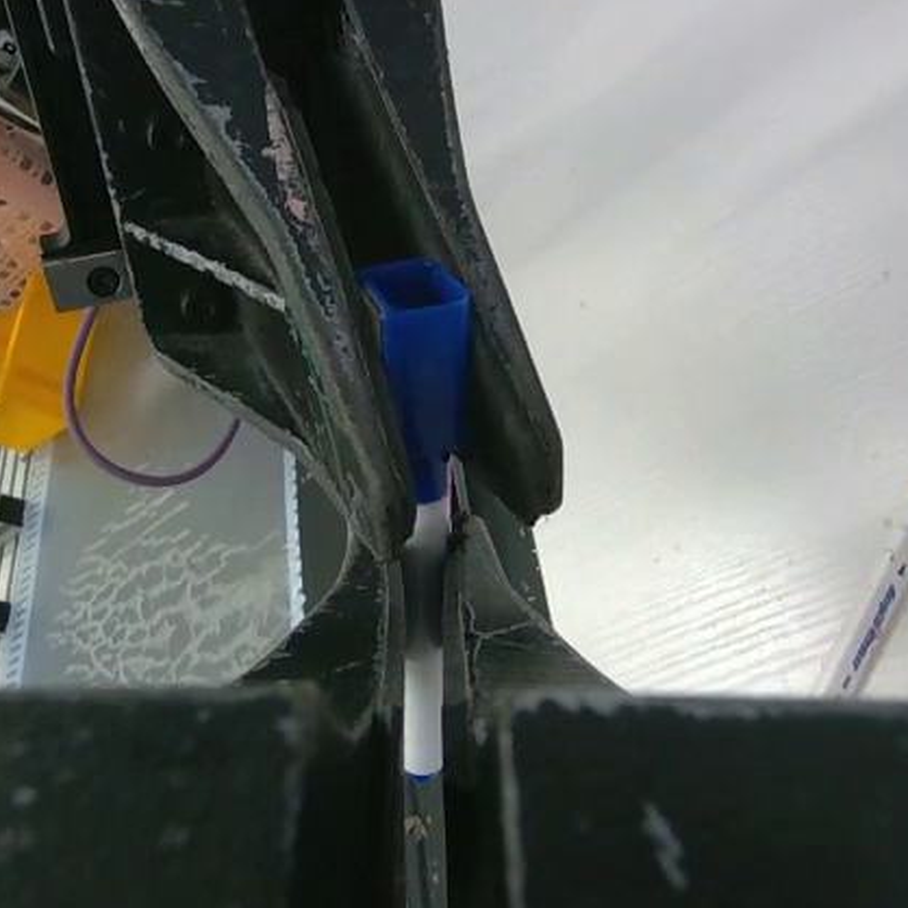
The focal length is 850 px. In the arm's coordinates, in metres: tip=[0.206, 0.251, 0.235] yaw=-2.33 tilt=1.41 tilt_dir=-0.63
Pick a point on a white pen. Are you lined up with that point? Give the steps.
White pen: at (854, 654)
Going straight down, the gripper lands at: (430, 526)
Gap right in the picture ≈ 0.013 m
Gap up in the picture ≈ 0.012 m, ignoring height (the point only appears below the landing spot because of the viewpoint)
Picture right, in the arm's axes = (cos(yaw), sin(yaw)) = (cos(-2.33), sin(-2.33)) = (-0.688, -0.725)
Picture up, in the arm's axes = (-sin(yaw), cos(yaw)) = (0.725, -0.688)
Move = gap right · picture right + gap up · picture up = 0.013 · (-0.688, -0.725) + 0.012 · (0.725, -0.688) = (0.000, -0.018) m
New position = tip + move = (0.206, 0.251) + (0.000, -0.018) = (0.206, 0.233) m
Length of the move = √(0.000² + (-0.018)²) = 0.018 m
Lined up (within 0.02 m)? 0.018 < 0.02, so yes
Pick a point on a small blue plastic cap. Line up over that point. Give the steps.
Small blue plastic cap: at (420, 298)
Going straight down, the gripper lands at: (430, 526)
Gap right in the picture ≈ 0.031 m
Gap up in the picture ≈ 0.013 m
Picture right, in the arm's axes = (cos(yaw), sin(yaw)) = (cos(-2.33), sin(-2.33)) = (-0.688, -0.725)
Picture up, in the arm's axes = (-sin(yaw), cos(yaw)) = (0.725, -0.688)
Move = gap right · picture right + gap up · picture up = 0.031 · (-0.688, -0.725) + 0.013 · (0.725, -0.688) = (-0.012, -0.031) m
New position = tip + move = (0.206, 0.251) + (-0.012, -0.031) = (0.194, 0.220) m
Length of the move = √((-0.012)² + (-0.031)²) = 0.033 m
Lined up before the move (within 0.02 m)? 0.033 ≥ 0.02, so no
